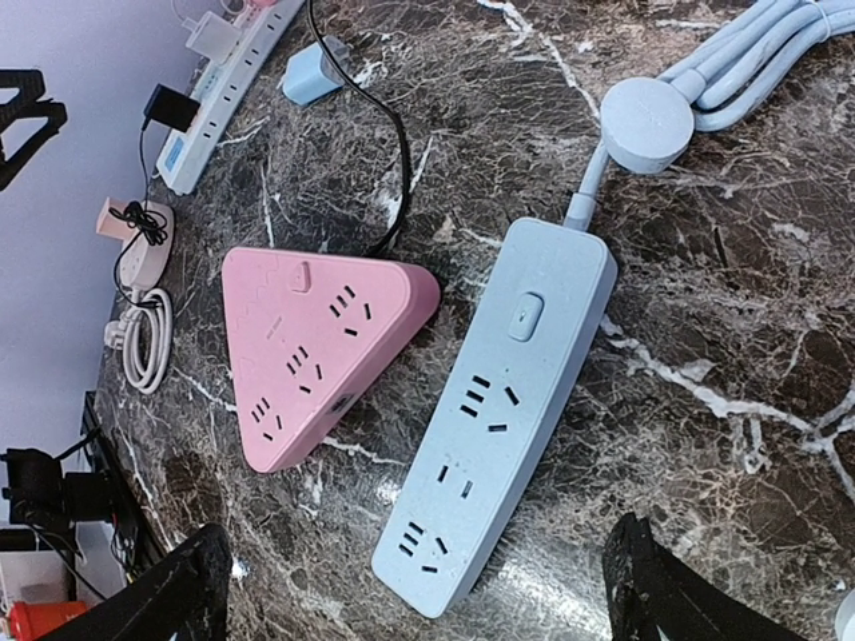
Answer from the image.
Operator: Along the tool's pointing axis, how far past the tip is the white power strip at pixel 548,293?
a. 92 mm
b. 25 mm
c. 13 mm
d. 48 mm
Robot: a.
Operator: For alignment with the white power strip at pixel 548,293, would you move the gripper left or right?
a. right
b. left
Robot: a.
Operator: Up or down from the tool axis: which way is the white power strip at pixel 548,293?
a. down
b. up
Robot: b.
